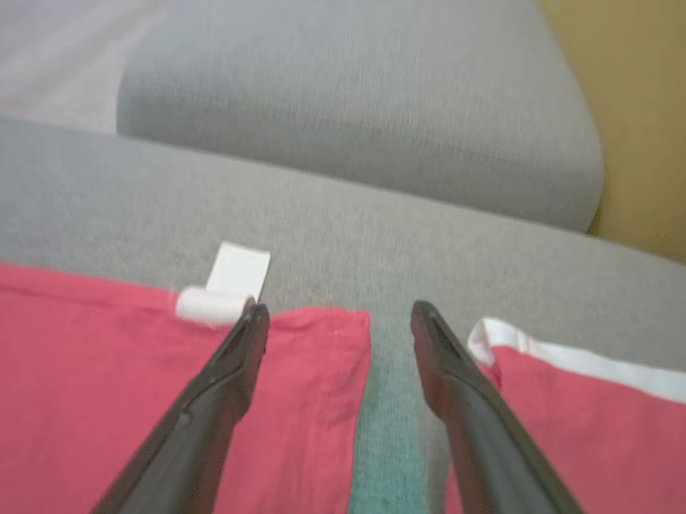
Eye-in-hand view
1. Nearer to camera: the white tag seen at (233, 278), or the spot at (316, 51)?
the white tag seen at (233, 278)
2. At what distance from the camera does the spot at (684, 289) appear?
25.2 cm
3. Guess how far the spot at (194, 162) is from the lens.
24.5 cm
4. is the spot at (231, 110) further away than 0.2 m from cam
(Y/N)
Y
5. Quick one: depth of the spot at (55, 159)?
21.8 cm
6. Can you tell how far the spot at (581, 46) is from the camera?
55.4 cm
